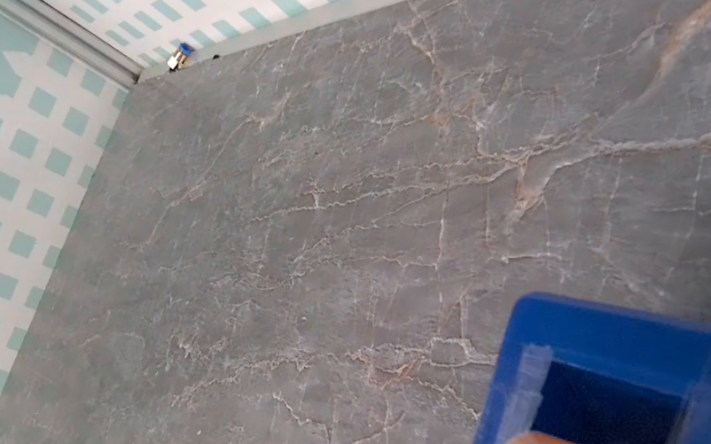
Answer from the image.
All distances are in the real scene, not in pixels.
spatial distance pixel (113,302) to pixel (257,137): 22.0 cm.
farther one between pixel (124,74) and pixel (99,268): Pixel (124,74).
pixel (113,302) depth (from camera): 53.6 cm.
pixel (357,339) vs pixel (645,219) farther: Pixel (357,339).
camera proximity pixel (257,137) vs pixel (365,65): Pixel (365,65).
